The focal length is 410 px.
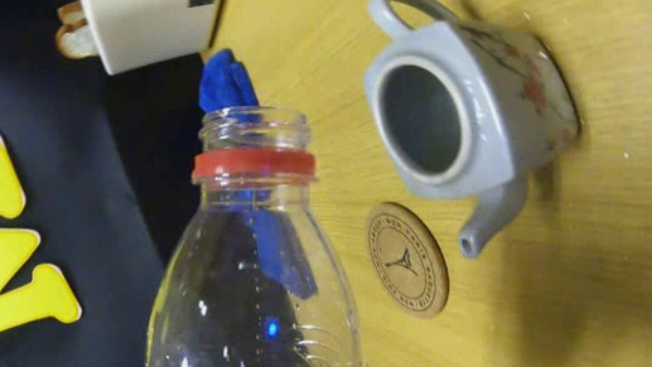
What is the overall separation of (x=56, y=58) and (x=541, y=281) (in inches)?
24.21

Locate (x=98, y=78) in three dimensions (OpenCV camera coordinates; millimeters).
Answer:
(-305, -180, 478)

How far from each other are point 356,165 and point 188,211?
27.2cm

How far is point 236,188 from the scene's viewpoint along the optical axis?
0.09 m

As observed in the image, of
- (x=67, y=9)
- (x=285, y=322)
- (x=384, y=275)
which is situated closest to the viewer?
(x=285, y=322)

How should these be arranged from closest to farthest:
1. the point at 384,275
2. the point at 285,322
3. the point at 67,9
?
the point at 285,322
the point at 384,275
the point at 67,9

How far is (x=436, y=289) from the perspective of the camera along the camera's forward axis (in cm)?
30.8

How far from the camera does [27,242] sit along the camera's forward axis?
43.7 centimetres

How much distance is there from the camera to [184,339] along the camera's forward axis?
3.19 inches

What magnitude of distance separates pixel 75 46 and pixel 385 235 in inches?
19.63

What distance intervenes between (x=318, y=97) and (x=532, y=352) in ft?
0.99

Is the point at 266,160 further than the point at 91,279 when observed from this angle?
No

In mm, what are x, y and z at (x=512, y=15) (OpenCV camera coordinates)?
(89, -91, 157)

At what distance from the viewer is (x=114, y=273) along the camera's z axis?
483 millimetres

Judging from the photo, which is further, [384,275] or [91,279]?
[91,279]

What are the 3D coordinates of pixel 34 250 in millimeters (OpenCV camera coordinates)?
(-404, 93, 442)

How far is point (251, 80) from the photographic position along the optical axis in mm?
500

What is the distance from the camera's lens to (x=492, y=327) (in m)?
0.25

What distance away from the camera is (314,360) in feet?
0.28

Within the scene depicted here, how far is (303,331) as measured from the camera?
87 mm

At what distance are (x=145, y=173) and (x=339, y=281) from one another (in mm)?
475

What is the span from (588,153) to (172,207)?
1.609ft
